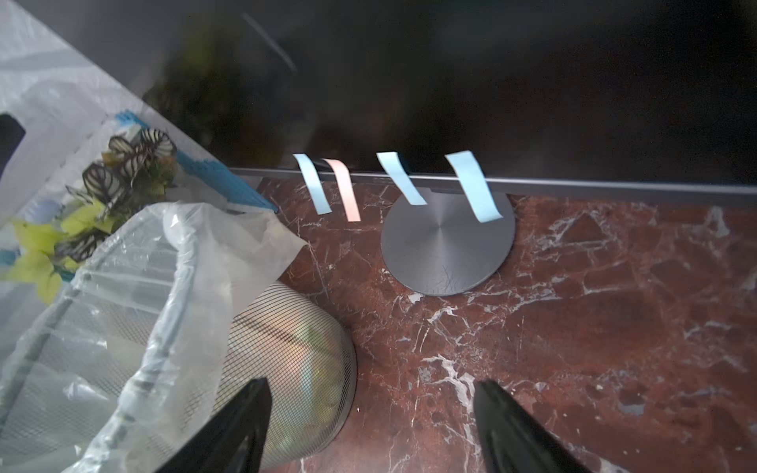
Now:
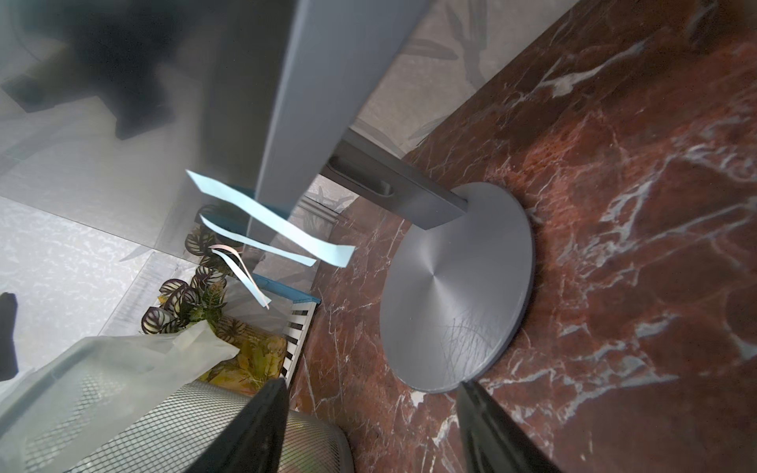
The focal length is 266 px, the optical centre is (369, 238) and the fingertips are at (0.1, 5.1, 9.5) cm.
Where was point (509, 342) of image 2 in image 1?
[490, 276]
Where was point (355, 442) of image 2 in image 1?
[349, 323]
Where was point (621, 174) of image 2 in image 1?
[563, 209]
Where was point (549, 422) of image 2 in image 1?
[504, 312]
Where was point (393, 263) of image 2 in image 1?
[395, 206]
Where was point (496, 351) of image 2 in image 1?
[484, 279]
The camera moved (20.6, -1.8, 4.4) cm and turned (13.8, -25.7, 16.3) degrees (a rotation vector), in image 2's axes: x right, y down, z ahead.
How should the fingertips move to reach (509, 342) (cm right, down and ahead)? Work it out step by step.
Same point in image 1: (490, 276)
Lens distortion: small
With the camera's turn undone = (490, 276) rotated by (-13.8, 25.7, -16.3) degrees = (726, 300)
Parallax in x = 726 - 509 = 217 px
Pixels from centre = 726 - 369 = 357 px
Depth = (focal length × move right - pixels from centre × move ahead) / parallax = (266 × 20.6 - 357 × 4.4) / 217 = (5479.6 - 1570.8) / 217 = 3908.8 / 217 = 18.0 cm
Right of the camera ≈ 9.5 cm
Down from the camera ≈ 6.6 cm
Offset = (right, down, depth) - fingertips = (9.5, 6.6, 18.0) - (0.1, 5.1, 9.5) = (9.4, 1.5, 8.5) cm
Is that point where the fingertips would close? no
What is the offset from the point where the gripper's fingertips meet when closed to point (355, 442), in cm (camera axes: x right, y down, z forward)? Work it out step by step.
Same point in image 1: (349, 323)
Lens distortion: small
With the camera's turn undone = (349, 323) rotated by (-13.8, 25.7, -16.3) degrees = (520, 398)
Parallax in x = 520 - 355 = 165 px
Pixels from centre = 520 - 369 = 151 px
Depth = (focal length × move right - pixels from centre × move ahead) / parallax = (266 × 20.6 - 151 × 4.4) / 165 = (5479.6 - 664.4) / 165 = 4815.2 / 165 = 29.2 cm
Right of the camera ≈ -1.6 cm
Down from the camera ≈ 21.0 cm
Offset = (right, down, depth) - fingertips = (-1.6, 21.0, 29.2) - (0.1, 5.1, 9.5) = (-1.7, 15.9, 19.7) cm
Is that point where the fingertips would close? no
